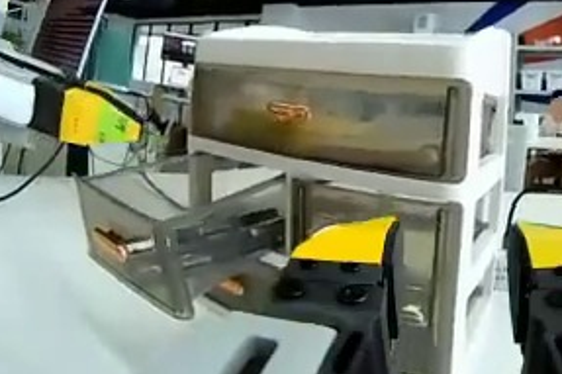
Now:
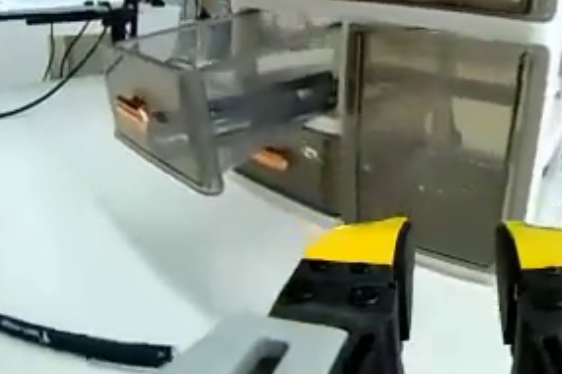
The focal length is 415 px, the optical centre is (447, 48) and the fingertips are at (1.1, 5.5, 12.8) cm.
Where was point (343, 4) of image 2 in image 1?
[286, 160]
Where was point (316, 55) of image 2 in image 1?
[264, 194]
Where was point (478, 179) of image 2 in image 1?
[415, 298]
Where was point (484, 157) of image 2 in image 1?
[418, 283]
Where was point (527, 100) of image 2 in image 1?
[445, 248]
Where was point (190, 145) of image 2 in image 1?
[163, 276]
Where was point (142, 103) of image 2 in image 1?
[119, 238]
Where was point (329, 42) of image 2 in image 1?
[276, 190]
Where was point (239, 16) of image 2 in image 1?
[195, 157]
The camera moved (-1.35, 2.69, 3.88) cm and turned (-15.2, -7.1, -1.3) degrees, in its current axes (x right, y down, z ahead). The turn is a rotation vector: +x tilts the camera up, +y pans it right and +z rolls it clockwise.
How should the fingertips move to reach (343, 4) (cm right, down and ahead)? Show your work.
In image 1: (286, 160)
Lens distortion: too large to triangulate
Depth ~ 22.7 cm
Right of the camera = (x - centre x) * depth / focal length = (343 - 447) * 22.7 / 415 = -5.7 cm
Down from the camera = (y - centre y) * depth / focal length = (4 - 48) * 22.7 / 415 = -2.4 cm
From the fingertips = (right, down, depth) - fingertips = (-5.7, -2.4, 22.7) - (1.1, 5.5, 12.8) = (-6.8, -7.9, 9.9) cm
Between the fingers? no
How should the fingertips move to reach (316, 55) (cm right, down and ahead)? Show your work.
In image 1: (264, 194)
Lens distortion: too large to triangulate
Depth ~ 23.8 cm
Right of the camera ~ -7.8 cm
Down from the camera ~ 0.4 cm
From the fingertips = (right, down, depth) - fingertips = (-7.8, 0.4, 23.8) - (1.1, 5.5, 12.8) = (-8.9, -5.1, 11.0) cm
Between the fingers? no
